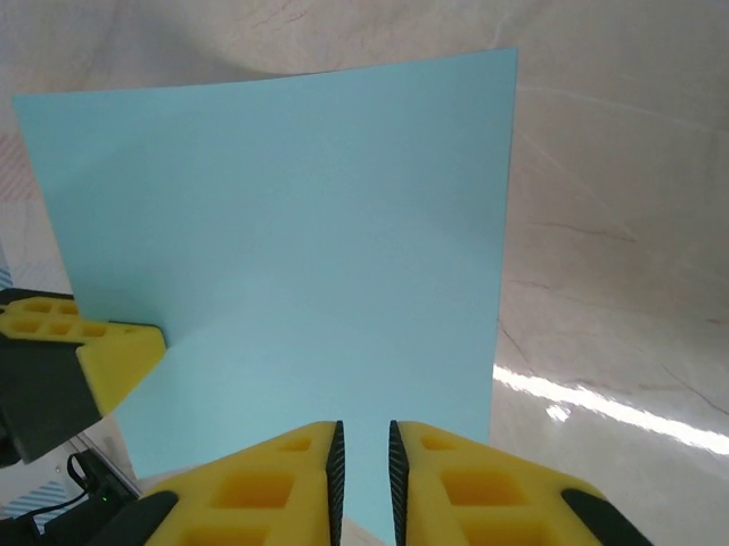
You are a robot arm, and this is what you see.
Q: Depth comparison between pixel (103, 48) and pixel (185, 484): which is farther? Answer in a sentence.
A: Comparing pixel (185, 484) and pixel (103, 48), the more distant object is pixel (103, 48).
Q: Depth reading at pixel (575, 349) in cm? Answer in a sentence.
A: Pixel (575, 349) lies at roughly 11.7 cm from the camera.
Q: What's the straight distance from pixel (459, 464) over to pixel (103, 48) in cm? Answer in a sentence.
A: Pixel (103, 48) lies at a distance from pixel (459, 464) of about 28.8 cm.
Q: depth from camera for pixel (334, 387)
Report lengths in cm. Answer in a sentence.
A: From the viewpoint of this photo, pixel (334, 387) is 18.8 cm away.
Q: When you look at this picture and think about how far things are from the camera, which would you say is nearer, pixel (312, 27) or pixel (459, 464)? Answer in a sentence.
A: Of pixel (312, 27) and pixel (459, 464), the lower depth value goes to pixel (459, 464).
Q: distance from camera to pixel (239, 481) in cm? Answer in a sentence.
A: Seen from the camera, pixel (239, 481) lies at a depth of 7.1 cm.
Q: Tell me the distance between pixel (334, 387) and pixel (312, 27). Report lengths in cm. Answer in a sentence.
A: From pixel (334, 387) to pixel (312, 27) it is 13.6 cm.
